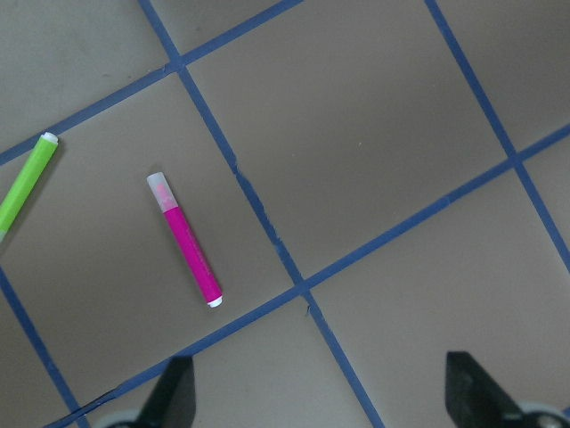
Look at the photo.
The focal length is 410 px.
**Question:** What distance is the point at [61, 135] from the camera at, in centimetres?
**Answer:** 38.3

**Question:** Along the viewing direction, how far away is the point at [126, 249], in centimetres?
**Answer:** 38.5

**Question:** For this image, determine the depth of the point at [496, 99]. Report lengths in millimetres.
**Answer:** 398

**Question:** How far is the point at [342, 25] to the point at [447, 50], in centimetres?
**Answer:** 10.4

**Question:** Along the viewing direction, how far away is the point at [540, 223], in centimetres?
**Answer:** 40.0

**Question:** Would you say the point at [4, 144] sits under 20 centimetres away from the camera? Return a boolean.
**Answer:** False

